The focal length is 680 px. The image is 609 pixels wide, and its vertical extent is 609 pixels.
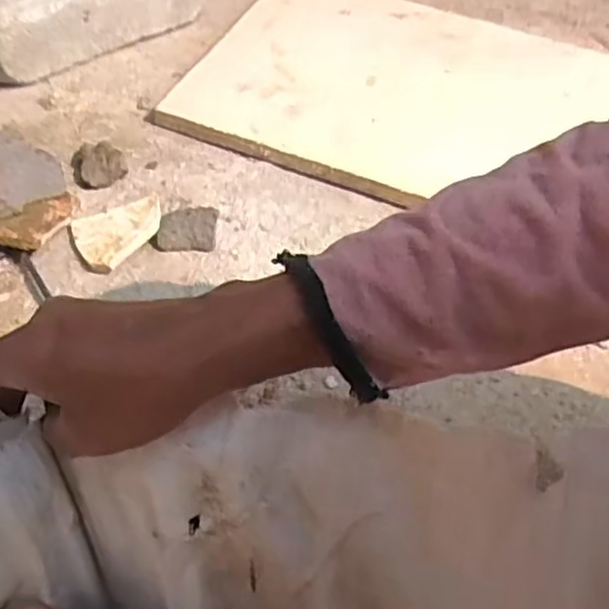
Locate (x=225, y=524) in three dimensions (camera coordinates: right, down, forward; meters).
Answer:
(-0.039, 0.108, 0.325)

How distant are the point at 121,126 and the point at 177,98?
0.206 ft

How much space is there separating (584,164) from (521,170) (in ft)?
0.075

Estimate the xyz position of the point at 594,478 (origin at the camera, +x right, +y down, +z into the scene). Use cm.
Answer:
(13.2, 8.0, 32.0)

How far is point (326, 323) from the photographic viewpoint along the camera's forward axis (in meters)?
0.272

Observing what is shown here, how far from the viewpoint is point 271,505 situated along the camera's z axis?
1.052ft

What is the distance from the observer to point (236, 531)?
32.6 centimetres

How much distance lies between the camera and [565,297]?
10.83 inches

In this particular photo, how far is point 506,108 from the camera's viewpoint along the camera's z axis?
746 mm

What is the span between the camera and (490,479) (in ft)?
1.016

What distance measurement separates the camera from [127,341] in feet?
0.911

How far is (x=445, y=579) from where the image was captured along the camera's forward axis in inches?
13.18

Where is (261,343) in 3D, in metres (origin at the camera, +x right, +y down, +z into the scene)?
(-0.018, 0.016, 0.275)

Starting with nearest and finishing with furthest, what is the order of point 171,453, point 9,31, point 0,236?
point 171,453
point 0,236
point 9,31

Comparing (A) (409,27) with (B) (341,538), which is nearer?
(B) (341,538)

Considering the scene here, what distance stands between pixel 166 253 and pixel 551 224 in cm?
36.5

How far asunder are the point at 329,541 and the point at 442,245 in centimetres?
15.8

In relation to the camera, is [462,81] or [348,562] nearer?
[348,562]

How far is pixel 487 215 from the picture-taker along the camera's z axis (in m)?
0.276

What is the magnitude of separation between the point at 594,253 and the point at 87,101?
0.574 m

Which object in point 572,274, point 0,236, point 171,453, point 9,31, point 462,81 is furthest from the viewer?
point 462,81

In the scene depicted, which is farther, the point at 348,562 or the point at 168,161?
the point at 168,161

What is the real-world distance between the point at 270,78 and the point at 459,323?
20.11 inches
